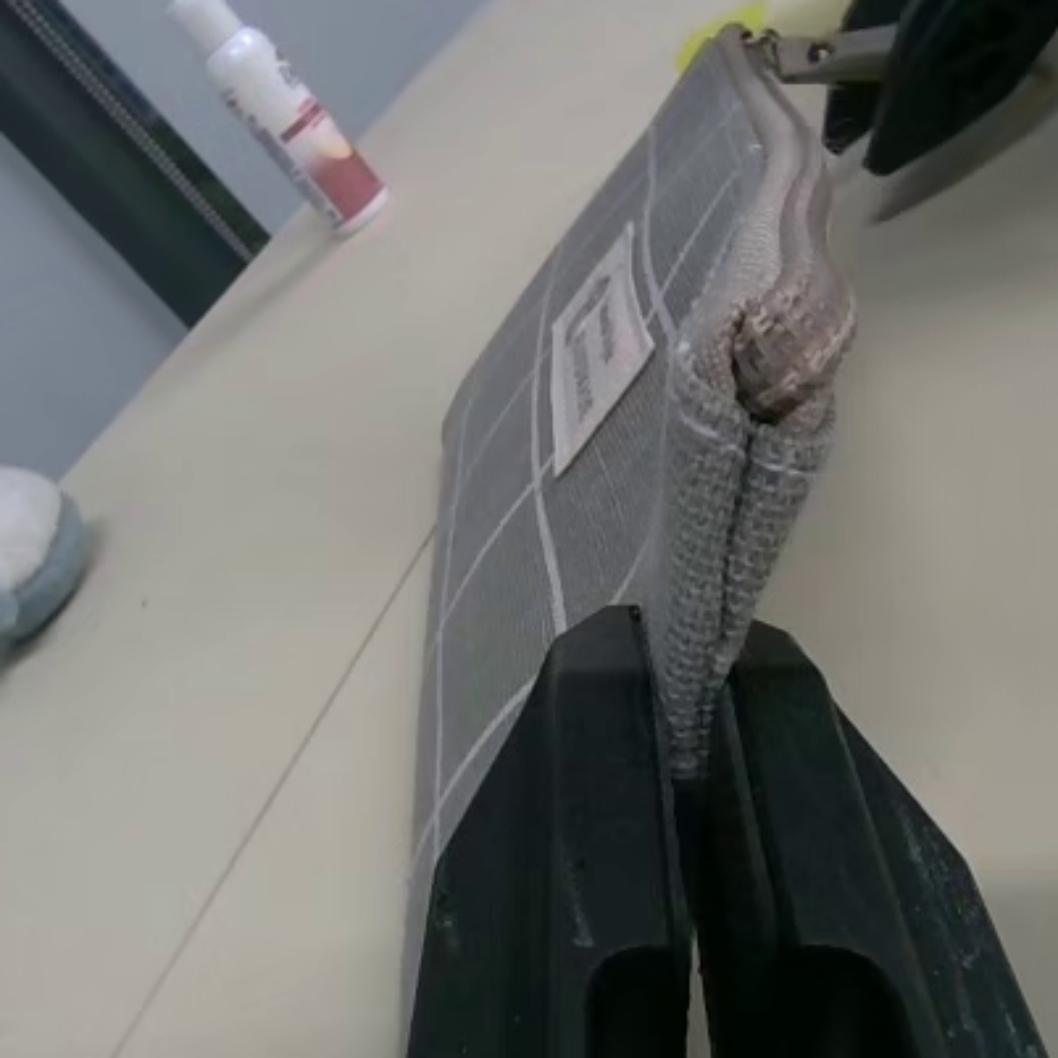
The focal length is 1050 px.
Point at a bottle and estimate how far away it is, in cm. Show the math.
Position in the image: (251, 75)
Endpoints: (249, 128), (305, 84)
Span in the image = √((305 - 249)² + (128 - 84)²) = 71 px
Real span ≈ 3.7 cm
Depth = focal length × real span / span in the image = 1050 × 3.7 / 71 = 54.7 cm
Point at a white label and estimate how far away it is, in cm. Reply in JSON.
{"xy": [601, 343], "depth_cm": 18.4}
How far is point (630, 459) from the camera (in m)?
0.15
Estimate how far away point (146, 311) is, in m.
0.95
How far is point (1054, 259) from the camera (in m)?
0.19
